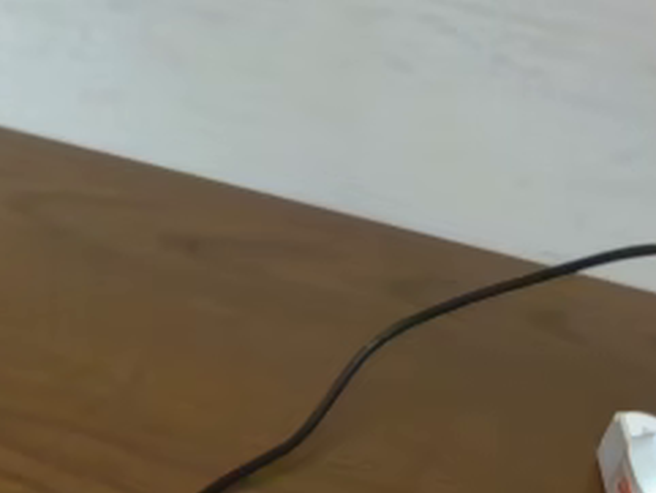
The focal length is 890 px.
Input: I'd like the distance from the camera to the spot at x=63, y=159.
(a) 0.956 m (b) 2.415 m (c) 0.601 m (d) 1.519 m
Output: c
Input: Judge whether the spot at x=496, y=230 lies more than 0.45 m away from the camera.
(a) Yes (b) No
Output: a
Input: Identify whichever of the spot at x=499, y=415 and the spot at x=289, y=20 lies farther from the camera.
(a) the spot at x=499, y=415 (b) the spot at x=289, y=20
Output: b
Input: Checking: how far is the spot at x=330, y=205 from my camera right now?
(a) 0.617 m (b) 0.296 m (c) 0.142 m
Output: a
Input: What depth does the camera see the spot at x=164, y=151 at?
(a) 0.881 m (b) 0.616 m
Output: b
